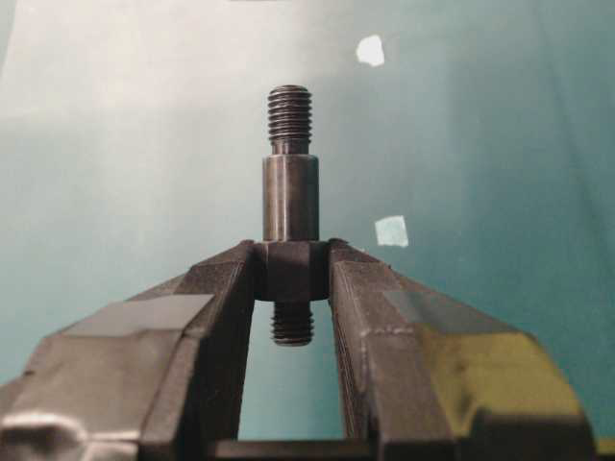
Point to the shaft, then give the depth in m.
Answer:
(291, 222), 0.156 m

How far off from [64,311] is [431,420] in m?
0.209

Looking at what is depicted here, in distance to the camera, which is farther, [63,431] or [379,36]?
[379,36]

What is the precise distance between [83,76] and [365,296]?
0.234 metres

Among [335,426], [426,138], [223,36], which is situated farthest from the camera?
[223,36]

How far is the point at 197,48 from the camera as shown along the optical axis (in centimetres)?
28.6

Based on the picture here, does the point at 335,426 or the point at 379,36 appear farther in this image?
the point at 379,36

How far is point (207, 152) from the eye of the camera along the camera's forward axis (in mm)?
264

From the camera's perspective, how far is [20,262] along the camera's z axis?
0.840 feet

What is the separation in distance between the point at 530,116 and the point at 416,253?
0.241 feet

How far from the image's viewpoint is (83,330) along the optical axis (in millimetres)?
80

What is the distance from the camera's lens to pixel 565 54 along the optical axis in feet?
0.839

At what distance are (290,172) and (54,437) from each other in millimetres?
104

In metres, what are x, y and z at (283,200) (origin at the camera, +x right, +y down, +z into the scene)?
(-0.005, -0.010, 0.156)

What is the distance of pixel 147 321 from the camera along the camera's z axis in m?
0.086

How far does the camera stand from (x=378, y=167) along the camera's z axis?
0.249 m

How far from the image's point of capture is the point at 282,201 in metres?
0.156

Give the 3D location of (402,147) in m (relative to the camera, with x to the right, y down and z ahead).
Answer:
(0.040, -0.037, 0.251)
